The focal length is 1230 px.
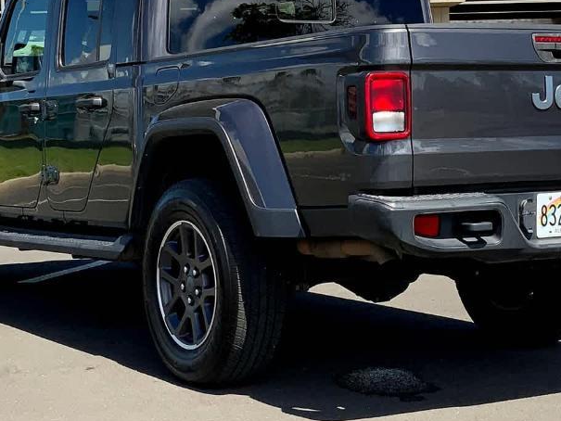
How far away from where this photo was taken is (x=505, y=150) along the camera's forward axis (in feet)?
15.9

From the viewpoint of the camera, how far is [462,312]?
24.3 ft

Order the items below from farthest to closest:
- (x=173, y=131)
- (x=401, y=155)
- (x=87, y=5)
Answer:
(x=87, y=5)
(x=173, y=131)
(x=401, y=155)

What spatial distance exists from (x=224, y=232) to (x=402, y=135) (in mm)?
973

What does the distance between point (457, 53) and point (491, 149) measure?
410 mm

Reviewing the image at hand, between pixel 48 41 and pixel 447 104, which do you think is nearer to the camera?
pixel 447 104

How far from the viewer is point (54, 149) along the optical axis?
673 centimetres

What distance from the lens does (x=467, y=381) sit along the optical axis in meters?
5.57

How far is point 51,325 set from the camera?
7.15 m

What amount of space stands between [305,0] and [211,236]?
1858 mm

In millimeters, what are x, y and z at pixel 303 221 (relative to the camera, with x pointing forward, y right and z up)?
(4948, 93, -43)

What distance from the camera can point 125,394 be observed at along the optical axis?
17.7 ft

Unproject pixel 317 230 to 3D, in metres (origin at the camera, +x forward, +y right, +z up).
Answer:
(4.91, 0.15, -0.08)

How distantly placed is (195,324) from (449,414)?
1.22 metres

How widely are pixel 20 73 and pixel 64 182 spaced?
3.18 ft

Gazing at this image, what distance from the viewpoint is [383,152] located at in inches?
182

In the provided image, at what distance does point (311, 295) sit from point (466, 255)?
3.65m

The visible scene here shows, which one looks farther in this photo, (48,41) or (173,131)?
(48,41)

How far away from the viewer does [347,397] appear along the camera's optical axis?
17.4 ft

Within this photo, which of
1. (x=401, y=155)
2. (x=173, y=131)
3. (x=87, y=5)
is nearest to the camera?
(x=401, y=155)

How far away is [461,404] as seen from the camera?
5145 millimetres

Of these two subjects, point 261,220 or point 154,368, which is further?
point 154,368

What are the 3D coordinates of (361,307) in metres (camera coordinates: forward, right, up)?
(7.73, 0.51, -0.61)
